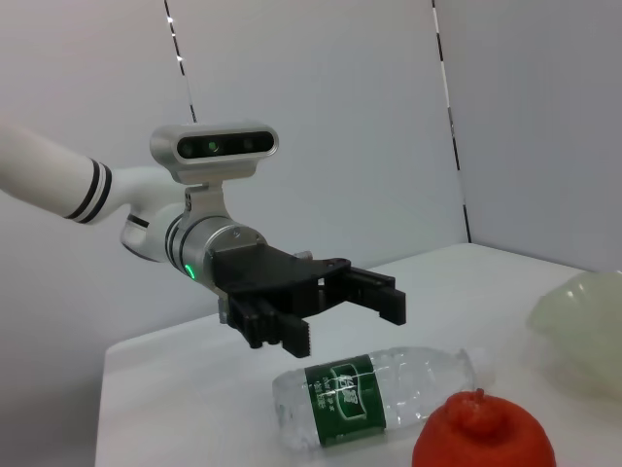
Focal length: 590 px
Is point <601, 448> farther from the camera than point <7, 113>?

no

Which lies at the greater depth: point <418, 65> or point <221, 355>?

point <418, 65>

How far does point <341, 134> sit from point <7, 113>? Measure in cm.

roughly 46.2 cm

